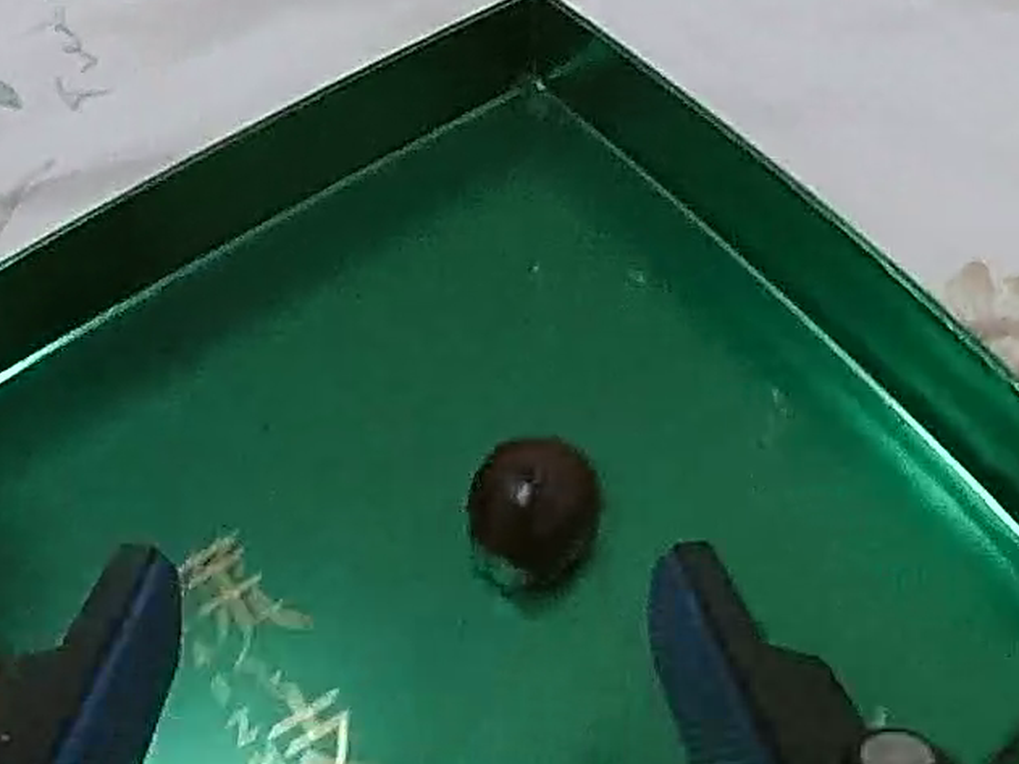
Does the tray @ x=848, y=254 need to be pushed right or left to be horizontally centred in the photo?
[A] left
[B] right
A
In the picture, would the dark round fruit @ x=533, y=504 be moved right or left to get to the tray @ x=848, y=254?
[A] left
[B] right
B
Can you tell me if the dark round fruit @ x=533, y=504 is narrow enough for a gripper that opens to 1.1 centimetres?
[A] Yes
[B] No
B
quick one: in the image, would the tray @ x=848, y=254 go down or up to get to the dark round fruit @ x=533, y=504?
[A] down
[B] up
A
